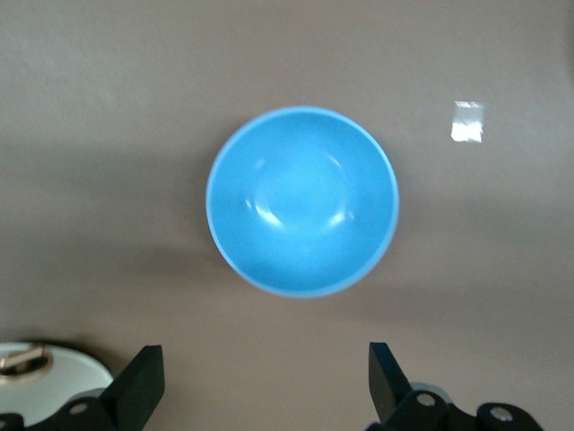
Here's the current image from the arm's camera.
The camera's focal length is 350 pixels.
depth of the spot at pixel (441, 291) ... 32.1cm
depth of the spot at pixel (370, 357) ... 14.2cm
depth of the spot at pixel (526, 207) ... 30.6cm
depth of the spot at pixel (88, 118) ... 28.2cm
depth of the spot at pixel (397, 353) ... 33.3cm
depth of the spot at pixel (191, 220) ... 30.1cm
